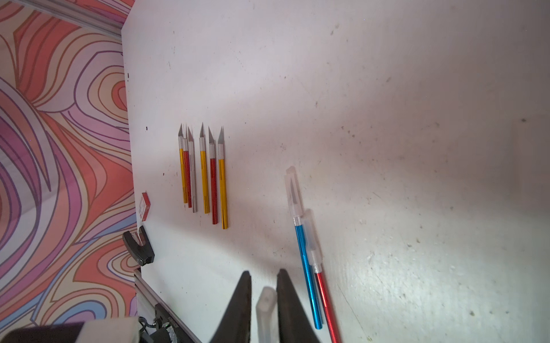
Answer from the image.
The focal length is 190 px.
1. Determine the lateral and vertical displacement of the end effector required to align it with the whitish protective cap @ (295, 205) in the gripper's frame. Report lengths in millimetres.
Right by 28 mm and down by 27 mm.
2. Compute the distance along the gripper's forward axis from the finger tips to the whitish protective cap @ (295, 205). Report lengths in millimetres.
~96 mm.
